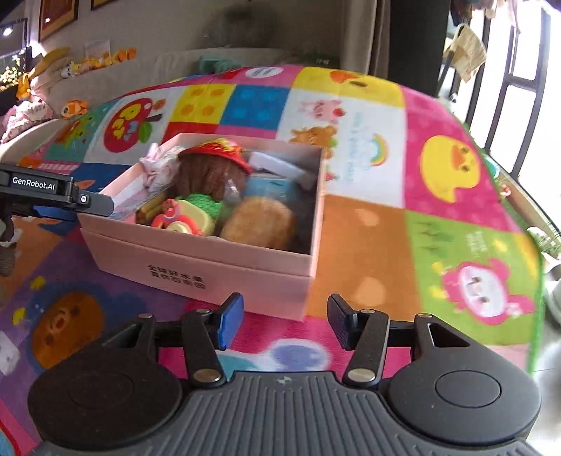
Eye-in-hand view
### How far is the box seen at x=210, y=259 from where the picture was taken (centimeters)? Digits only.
16.3

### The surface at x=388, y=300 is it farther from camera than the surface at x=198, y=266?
yes

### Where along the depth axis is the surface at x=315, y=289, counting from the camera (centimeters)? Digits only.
21.9

